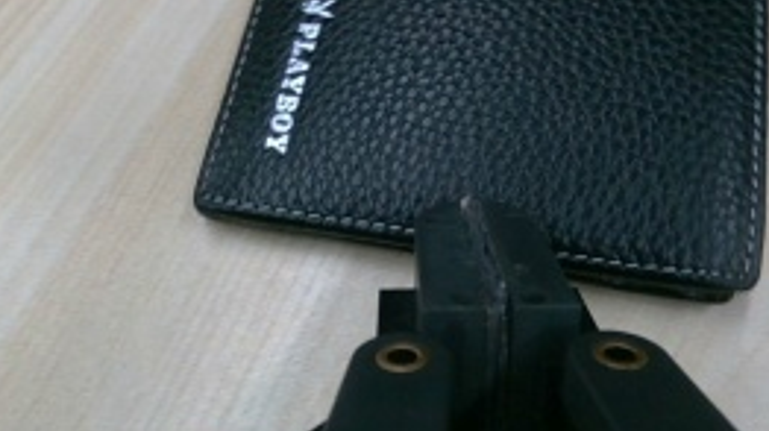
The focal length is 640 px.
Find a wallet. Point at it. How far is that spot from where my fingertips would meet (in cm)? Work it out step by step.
Where the fingertips would meet: at (474, 250), depth ≈ 11.4 cm
Wallet: at (503, 48), depth ≈ 12.2 cm
Ahead = object depth - fingertip depth = 12.2 - 11.4 = 0.8 cm
Right of the fingertips ≈ 0.6 cm
Down from the fingertips ≈ -3.8 cm
Straight-line distance = √(ahead² + right² + down²) = √(0.8² + 0.6² + (-3.8)²) = 3.9 cm
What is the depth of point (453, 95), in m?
0.119
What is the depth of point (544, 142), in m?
0.115
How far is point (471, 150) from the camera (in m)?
0.114
